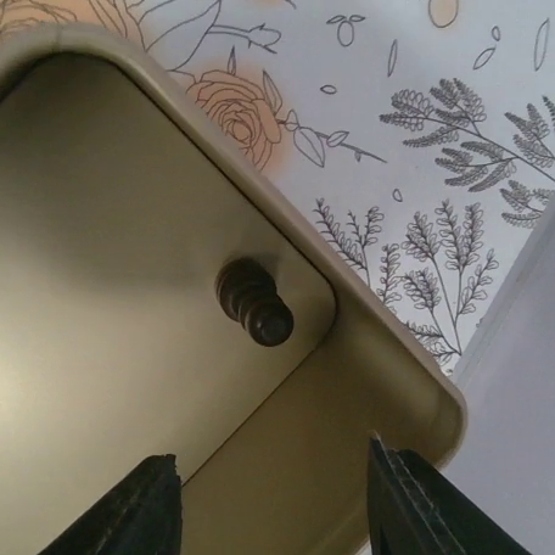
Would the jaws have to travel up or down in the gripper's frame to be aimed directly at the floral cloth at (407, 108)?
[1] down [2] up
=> [2]
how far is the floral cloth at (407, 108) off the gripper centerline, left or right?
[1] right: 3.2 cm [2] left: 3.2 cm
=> [1]
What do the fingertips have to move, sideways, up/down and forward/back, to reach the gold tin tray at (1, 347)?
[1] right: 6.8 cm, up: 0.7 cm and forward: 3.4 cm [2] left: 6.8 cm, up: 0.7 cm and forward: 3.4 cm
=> [2]
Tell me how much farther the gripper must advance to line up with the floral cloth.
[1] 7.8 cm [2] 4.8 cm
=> [1]
